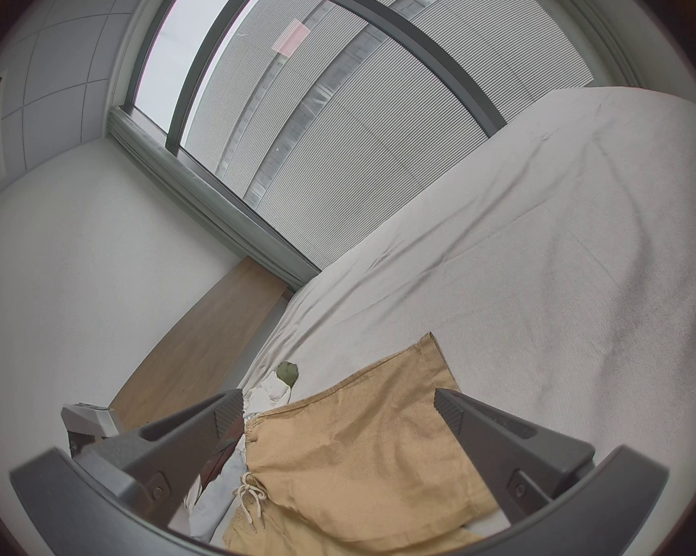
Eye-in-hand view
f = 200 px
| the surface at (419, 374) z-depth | 0.245 m |
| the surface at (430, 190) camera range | 0.810 m |
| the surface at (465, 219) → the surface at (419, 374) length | 0.366 m |
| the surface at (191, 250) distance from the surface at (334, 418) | 1.485 m |
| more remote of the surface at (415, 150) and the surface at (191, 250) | The surface at (191, 250) |
